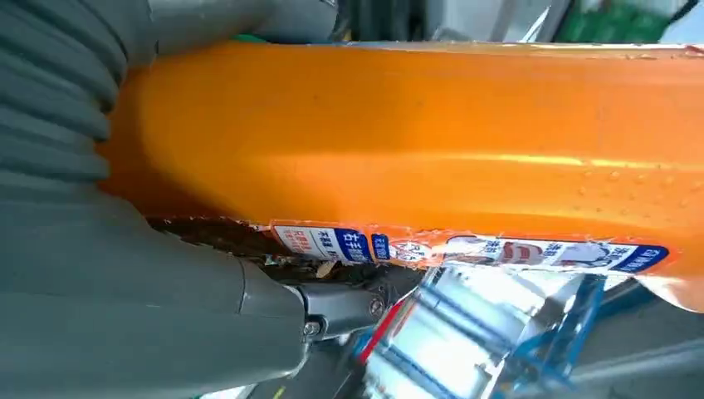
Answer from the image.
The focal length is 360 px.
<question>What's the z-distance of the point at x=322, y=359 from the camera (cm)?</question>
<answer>Roughly 96.2 centimeters from the viewpoint.</answer>
